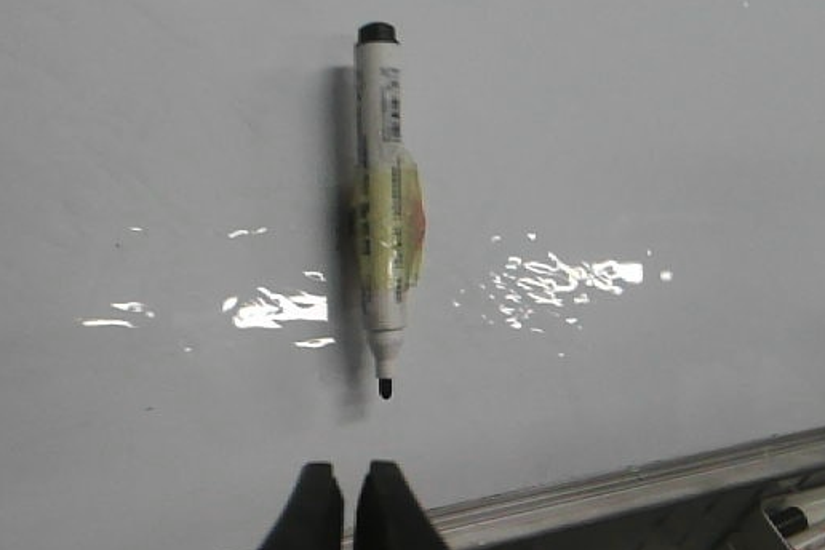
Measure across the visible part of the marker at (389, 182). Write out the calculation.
True size ≈ 13.4 cm
Opposite edges: (389, 24), (389, 397)
Size in pixels = 397 - 24 = 373 px
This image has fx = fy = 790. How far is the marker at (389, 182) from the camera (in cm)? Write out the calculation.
Distance = focal length × true size / size in pixels = 790 × 13.4 / 373 = 28.4 cm
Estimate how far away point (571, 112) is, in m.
0.318
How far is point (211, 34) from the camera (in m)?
0.268
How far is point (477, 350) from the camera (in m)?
0.310
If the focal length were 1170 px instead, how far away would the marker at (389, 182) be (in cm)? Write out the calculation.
Distance = focal length × true size / size in pixels = 1170 × 13.4 / 373 = 42.0 cm
